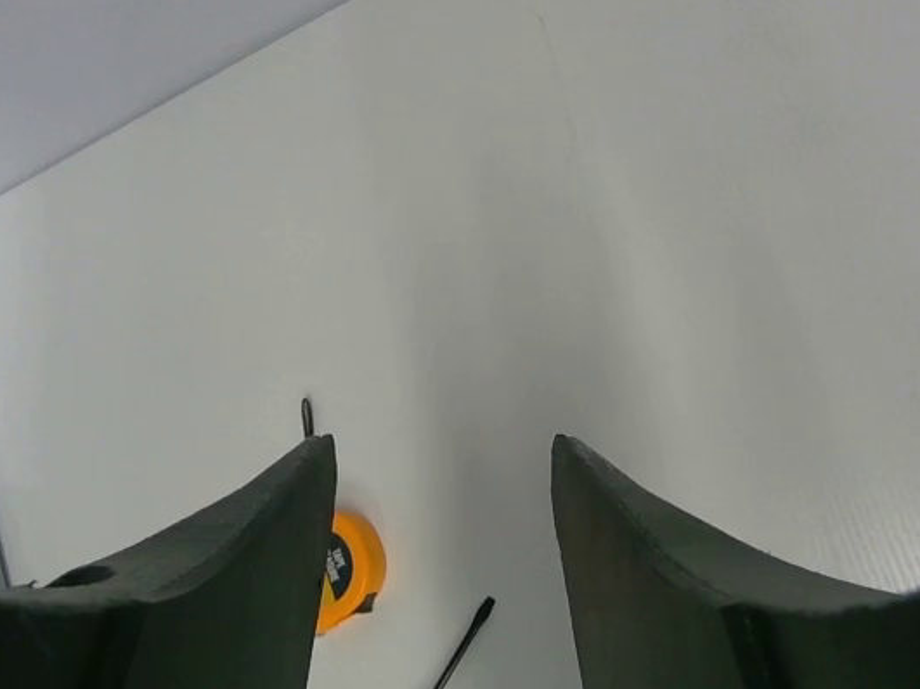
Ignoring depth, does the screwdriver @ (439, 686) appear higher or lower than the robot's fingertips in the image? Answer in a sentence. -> The screwdriver @ (439, 686) is lower in the image.
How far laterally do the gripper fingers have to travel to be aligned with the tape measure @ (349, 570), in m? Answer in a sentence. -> With respect to the gripper tips, the lateral displacement of the tape measure @ (349, 570) is 0.06 metres to the left.
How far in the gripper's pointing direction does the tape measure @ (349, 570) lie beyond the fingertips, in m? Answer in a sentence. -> Along the tool axis, the tape measure @ (349, 570) sits beyond the tool tip by 0.08 metres.
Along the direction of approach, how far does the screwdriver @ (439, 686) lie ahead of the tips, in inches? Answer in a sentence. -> The approach depth from the fingertips to the screwdriver @ (439, 686) is about 1 inch.
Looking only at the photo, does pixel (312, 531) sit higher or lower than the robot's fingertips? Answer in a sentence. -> Pixel (312, 531) is lower in the photo.
